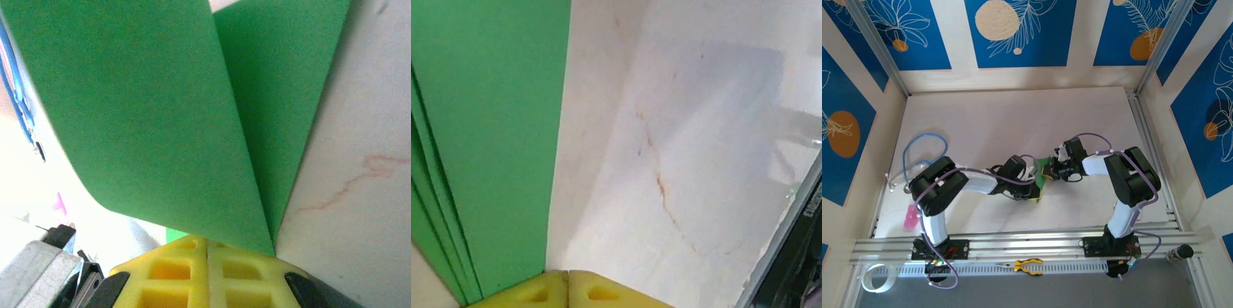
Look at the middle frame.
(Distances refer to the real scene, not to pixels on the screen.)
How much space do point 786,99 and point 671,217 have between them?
10.6 centimetres

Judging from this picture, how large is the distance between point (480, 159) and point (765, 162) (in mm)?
170

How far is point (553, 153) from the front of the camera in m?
0.083

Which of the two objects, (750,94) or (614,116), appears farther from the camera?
(750,94)

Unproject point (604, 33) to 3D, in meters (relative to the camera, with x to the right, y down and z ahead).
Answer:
(-0.002, -0.024, 0.087)

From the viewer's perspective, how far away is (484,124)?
67 mm

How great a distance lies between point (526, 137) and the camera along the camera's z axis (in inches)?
2.99

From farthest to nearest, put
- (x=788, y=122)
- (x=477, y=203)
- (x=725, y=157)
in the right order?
(x=788, y=122) → (x=725, y=157) → (x=477, y=203)

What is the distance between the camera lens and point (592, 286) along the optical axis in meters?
0.085

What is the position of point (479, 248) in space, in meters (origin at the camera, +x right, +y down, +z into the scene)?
(-0.023, 0.016, 0.074)

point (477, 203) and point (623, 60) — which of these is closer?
point (477, 203)

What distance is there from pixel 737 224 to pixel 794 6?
0.092 metres

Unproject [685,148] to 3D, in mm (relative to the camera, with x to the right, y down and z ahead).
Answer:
(19, -2, 135)

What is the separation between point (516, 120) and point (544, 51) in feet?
0.041

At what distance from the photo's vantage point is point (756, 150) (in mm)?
197

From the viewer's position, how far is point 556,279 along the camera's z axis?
0.284 ft

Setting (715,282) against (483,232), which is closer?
(483,232)

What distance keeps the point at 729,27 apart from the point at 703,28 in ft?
0.061

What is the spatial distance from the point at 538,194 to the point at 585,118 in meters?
0.018

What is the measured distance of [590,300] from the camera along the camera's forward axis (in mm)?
79

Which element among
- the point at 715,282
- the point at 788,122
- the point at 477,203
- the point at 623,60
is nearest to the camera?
the point at 477,203

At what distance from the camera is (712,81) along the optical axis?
13.8 centimetres

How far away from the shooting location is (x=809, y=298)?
34.7 cm
